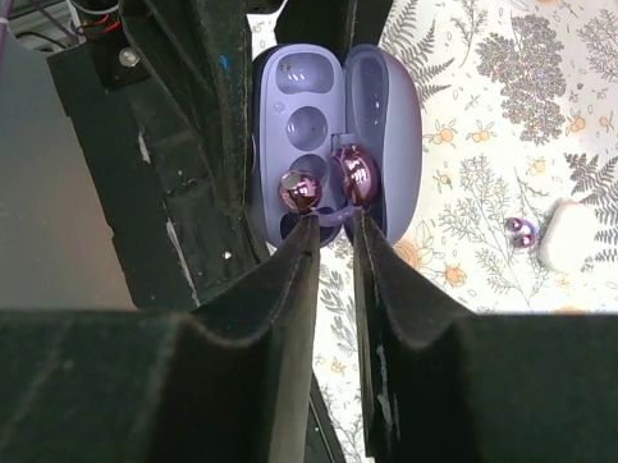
closest between the charging case and the white pill-shaped capsule	The charging case.
width (the white pill-shaped capsule)	1.7 in.
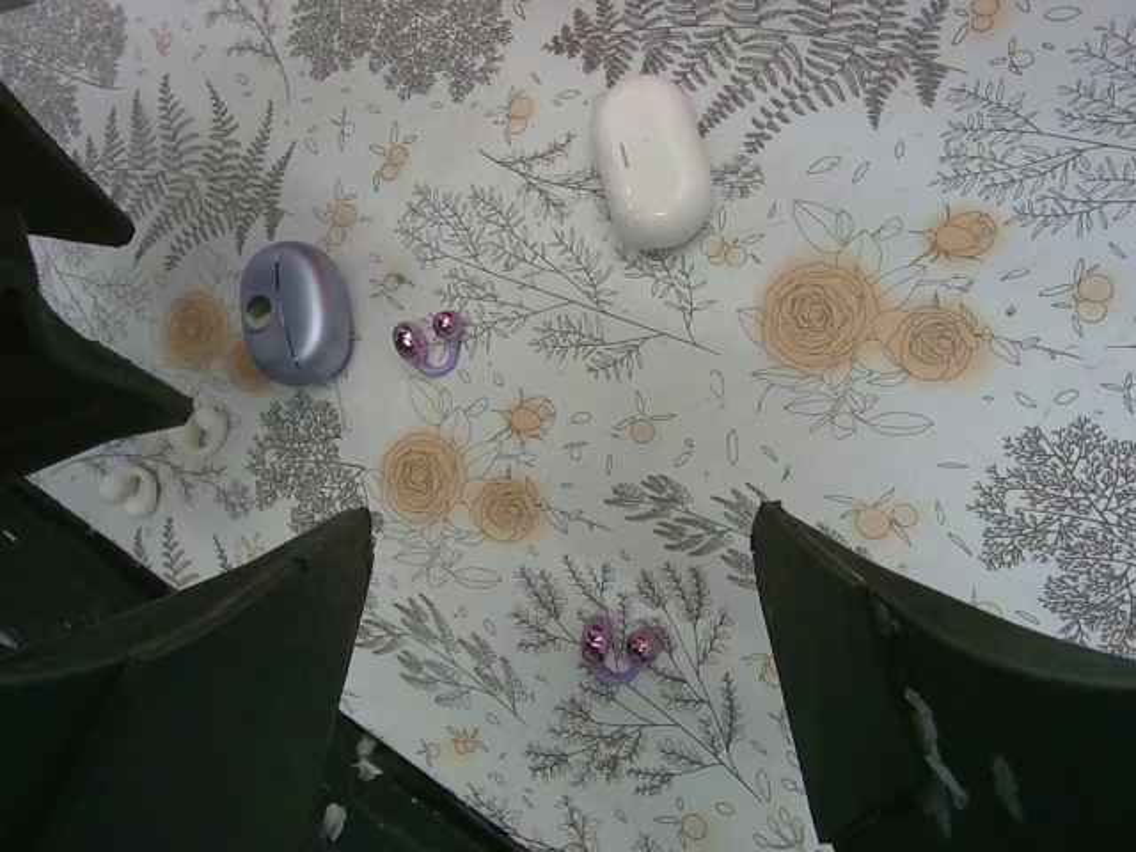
width (the charging case at (652, 164))	1.5 in.
